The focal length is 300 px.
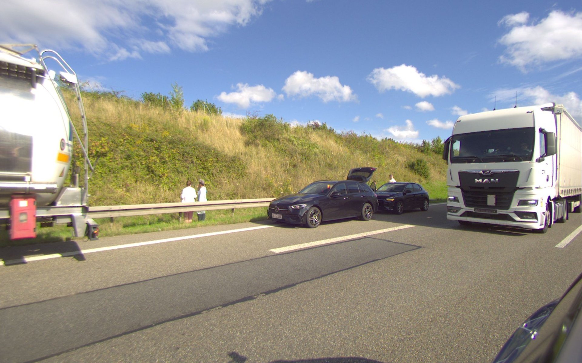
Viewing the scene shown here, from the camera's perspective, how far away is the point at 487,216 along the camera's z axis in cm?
928

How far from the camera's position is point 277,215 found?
9.62 meters

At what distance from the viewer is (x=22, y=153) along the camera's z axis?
4.41m

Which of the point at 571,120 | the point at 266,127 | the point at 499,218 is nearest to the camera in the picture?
the point at 499,218

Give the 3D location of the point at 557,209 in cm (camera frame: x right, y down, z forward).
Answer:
(901, 99, 1001)

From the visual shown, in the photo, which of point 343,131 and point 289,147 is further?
point 343,131

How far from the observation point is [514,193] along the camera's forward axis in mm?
8529

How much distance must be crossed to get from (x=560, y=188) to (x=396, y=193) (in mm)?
5414

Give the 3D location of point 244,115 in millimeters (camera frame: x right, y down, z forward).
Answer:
(-3935, -5568, 27797)

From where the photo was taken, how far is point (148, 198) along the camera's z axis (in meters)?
12.2

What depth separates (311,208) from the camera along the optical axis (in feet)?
30.4

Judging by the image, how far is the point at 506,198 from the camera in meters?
8.62

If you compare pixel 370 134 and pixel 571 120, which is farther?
pixel 370 134

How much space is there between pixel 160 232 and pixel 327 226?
4918 millimetres

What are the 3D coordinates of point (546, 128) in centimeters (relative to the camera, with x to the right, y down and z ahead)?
(743, -136, 861)

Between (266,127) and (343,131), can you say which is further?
(343,131)

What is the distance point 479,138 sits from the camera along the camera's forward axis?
1112 cm

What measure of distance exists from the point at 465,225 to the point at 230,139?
15.8 meters

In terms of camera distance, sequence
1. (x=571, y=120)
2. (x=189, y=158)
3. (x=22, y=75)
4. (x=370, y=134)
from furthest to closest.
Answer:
(x=370, y=134) > (x=189, y=158) > (x=571, y=120) > (x=22, y=75)

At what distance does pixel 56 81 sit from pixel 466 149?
11.7 m

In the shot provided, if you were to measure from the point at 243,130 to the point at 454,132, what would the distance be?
1679 cm

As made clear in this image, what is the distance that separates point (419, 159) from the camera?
3499 centimetres

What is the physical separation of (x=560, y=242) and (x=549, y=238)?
2.18ft
